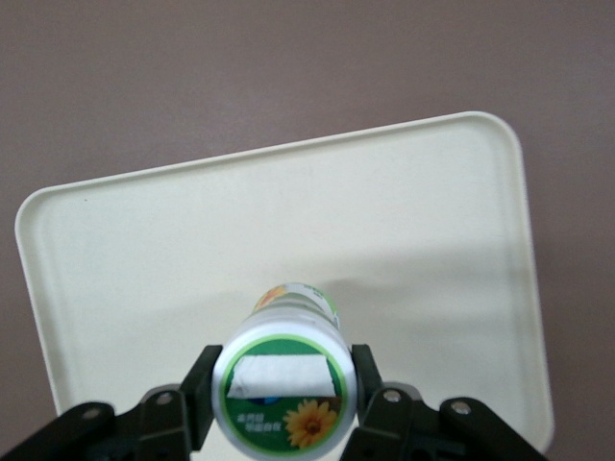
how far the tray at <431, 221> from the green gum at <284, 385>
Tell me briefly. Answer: Straight-line distance, the tray at <431, 221> to the green gum at <284, 385>: 18.9 cm.
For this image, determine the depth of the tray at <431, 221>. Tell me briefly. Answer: Seen from the camera, the tray at <431, 221> lies at a depth of 27.9 cm.
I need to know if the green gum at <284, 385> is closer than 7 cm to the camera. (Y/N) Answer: N
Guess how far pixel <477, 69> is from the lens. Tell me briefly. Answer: Pixel <477, 69> lies at roughly 27.0 cm from the camera.
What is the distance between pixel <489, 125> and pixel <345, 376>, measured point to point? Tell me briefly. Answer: A straight line from pixel <489, 125> to pixel <345, 376> would be 22.0 cm long.
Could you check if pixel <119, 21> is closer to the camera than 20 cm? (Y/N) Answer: N
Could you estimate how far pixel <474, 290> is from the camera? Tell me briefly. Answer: Pixel <474, 290> is at a depth of 28.1 cm.
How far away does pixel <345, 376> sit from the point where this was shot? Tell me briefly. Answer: Pixel <345, 376> appears at a camera distance of 13.2 cm.
